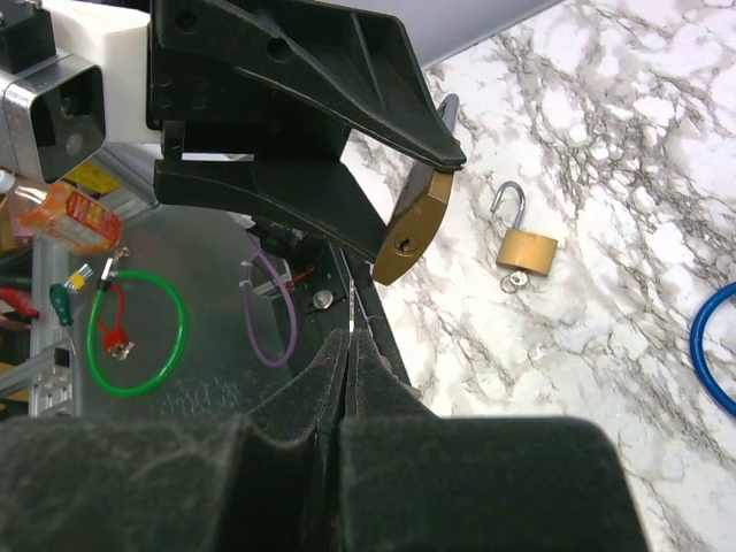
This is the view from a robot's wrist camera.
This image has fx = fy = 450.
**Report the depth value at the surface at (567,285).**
roughly 56.5 cm

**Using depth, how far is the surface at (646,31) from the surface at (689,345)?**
roughly 48.2 cm

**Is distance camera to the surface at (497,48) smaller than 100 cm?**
yes

